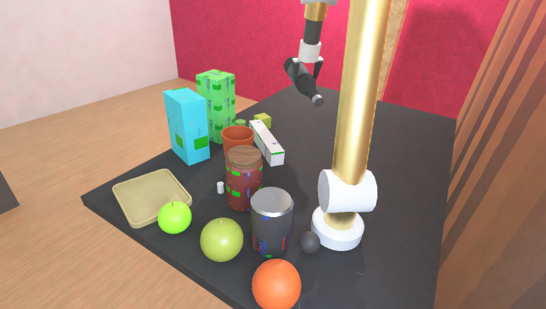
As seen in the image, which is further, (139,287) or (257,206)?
(139,287)

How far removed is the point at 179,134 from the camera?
2.324 feet

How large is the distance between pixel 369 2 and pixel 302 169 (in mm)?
440

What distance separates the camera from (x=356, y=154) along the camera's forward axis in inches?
18.10

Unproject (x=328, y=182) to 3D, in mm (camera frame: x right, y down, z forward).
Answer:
(94, 48, 480)

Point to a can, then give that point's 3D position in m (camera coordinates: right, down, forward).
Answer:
(270,221), at (-0.004, 0.109, 0.455)

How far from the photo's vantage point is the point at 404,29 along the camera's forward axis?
241.7 centimetres

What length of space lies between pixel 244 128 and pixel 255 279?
37.5 cm

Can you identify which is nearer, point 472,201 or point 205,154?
point 472,201

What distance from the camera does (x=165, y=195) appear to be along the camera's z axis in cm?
62.7

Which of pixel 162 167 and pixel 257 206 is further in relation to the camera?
pixel 162 167

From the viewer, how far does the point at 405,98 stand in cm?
264.5

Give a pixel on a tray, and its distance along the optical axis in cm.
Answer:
(149, 196), 62.1 cm

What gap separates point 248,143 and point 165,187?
8.51 inches

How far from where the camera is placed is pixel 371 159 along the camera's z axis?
31.91 inches

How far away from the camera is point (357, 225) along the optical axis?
21.25 inches

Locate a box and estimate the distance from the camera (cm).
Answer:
[187, 124], 67.4 cm

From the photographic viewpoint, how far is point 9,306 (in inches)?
52.04

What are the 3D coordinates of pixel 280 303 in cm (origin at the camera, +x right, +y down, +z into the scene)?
(1.0, 20.6, 38.9)

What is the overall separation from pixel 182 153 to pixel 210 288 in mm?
374
